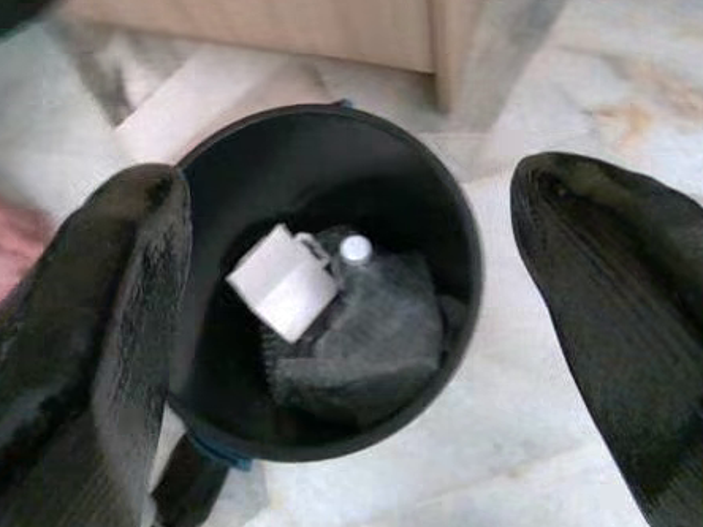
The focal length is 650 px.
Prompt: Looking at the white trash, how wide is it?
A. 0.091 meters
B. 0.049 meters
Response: A

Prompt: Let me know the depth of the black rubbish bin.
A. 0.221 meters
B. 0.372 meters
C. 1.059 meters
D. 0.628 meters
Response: D

